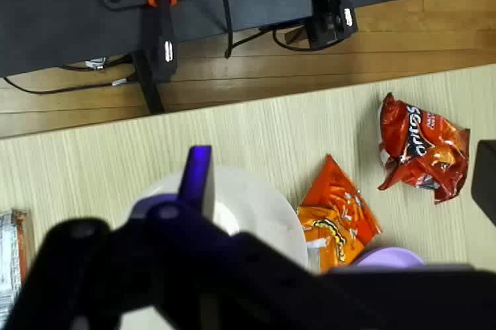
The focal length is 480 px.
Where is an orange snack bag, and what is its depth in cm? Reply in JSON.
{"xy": [341, 226], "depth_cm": 53.8}
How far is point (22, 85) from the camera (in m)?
1.16
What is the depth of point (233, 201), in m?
0.56
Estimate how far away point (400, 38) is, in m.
1.42
